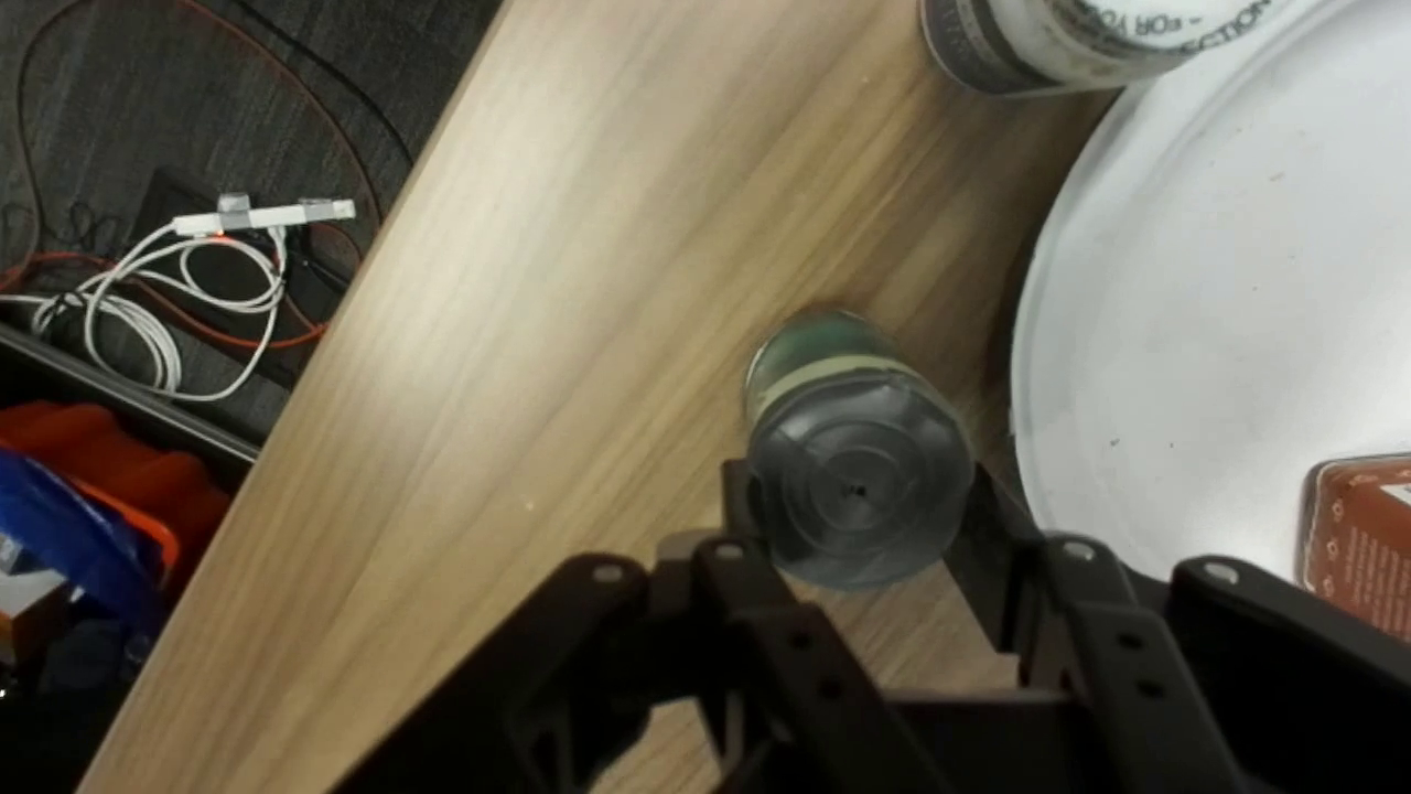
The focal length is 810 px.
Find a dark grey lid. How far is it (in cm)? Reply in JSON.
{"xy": [861, 508], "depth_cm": 15.3}
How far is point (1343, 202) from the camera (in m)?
0.20
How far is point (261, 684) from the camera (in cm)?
26.7
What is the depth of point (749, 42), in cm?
19.7
